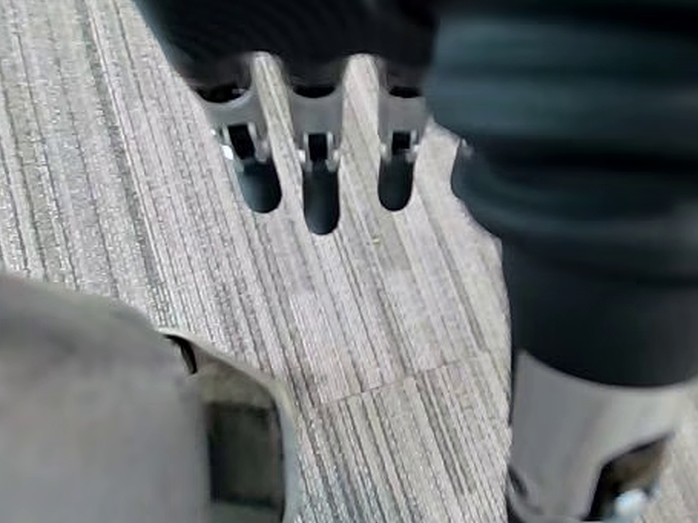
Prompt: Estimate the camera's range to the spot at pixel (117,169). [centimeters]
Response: 41.8 cm

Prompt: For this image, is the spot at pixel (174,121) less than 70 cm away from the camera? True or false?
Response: true

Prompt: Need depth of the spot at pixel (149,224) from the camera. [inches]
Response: 16.0 in

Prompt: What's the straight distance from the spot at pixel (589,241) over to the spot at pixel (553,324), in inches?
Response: 0.5 in

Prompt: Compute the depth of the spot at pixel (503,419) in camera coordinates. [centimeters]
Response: 45.6 cm

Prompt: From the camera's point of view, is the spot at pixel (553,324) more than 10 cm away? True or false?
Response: false

